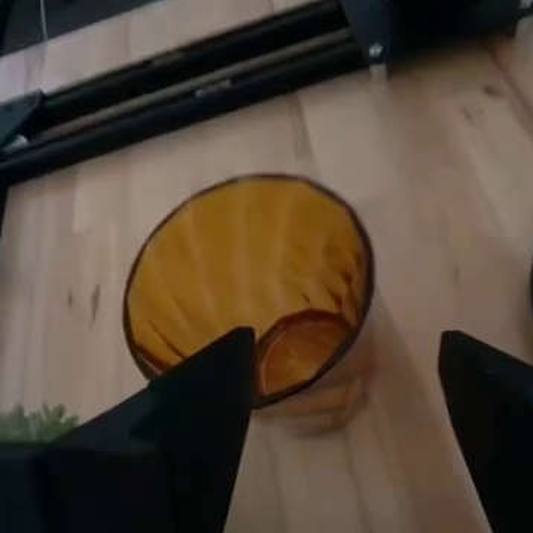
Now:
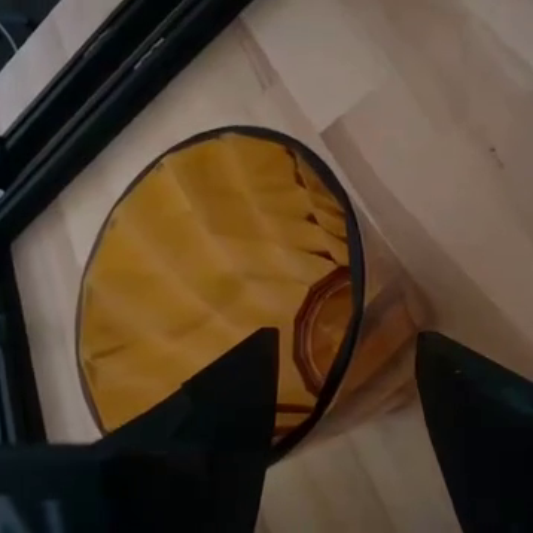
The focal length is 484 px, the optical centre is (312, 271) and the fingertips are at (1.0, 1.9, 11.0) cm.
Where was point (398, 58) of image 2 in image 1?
[410, 178]
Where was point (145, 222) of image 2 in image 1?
[202, 222]
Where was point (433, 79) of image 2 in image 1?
[431, 203]
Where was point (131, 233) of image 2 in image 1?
[189, 227]
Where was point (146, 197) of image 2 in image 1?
[215, 204]
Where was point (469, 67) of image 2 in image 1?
[458, 205]
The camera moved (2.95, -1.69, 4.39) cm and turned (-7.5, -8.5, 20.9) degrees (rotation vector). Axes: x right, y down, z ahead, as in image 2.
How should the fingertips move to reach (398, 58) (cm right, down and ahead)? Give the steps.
Same point in image 1: (410, 178)
Lens distortion: small
Corrected for the turn = (410, 178) rotated by (7.5, 8.5, -20.9) degrees = (436, 61)
Shift in x = 436 - 398 = 38 px
Pixels from centre = 436 - 312 = 124 px
Depth = (focal length * move right - pixels from centre * move ahead) / shift = (484 * 2.95 - 124 * 4.39) / 38 = (1427.8 - 544.36) / 38 = 883.44 / 38 = 23.2 cm
Right of the camera = (x - centre x) * depth / focal length = (398 - 312) * 23.2 / 484 = 4.1 cm
Down from the camera = (y - centre y) * depth / focal length = (58 - 271) * 23.2 / 484 = -10.2 cm
Offset = (right, down, depth) - fingertips = (4.1, -10.2, 23.2) - (1.0, 1.9, 11.0) = (3.1, -12.1, 12.2) cm
Is that point where the fingertips would close? no
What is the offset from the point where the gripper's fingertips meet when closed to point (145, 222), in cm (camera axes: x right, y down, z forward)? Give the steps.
Same point in image 1: (202, 222)
Lens distortion: small
Corrected for the turn = (202, 222) rotated by (7.5, 8.5, -20.9) degrees = (251, 190)
Shift in x = 251 - 145 = 106 px
Pixels from centre = 251 - 312 = -61 px
Depth = (focal length * move right - pixels from centre * move ahead) / shift = (484 * 2.95 - (-61) * 4.39) / 106 = (1427.8 - (-267.79)) / 106 = 1695.59 / 106 = 16.0 cm
Right of the camera = (x - centre x) * depth / focal length = (145 - 312) * 16.0 / 484 = -5.5 cm
Down from the camera = (y - centre y) * depth / focal length = (222 - 271) * 16.0 / 484 = -1.6 cm
Offset = (right, down, depth) - fingertips = (-5.5, -1.6, 16.0) - (1.0, 1.9, 11.0) = (-6.5, -3.5, 5.0) cm
Is that point where the fingertips would close? no
